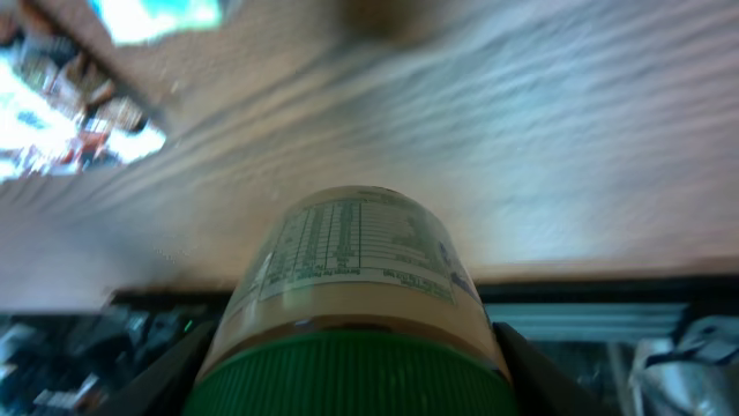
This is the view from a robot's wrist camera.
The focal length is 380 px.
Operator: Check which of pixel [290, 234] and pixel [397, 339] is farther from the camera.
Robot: Pixel [290, 234].
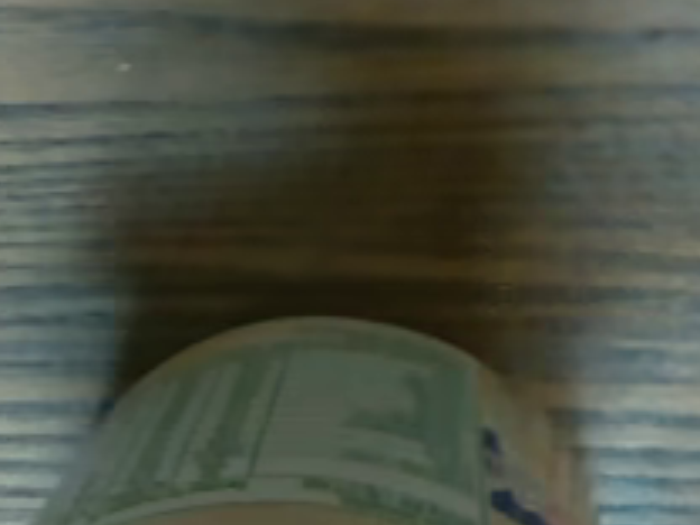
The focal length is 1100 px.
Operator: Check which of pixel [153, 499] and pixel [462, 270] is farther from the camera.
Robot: Pixel [462, 270].
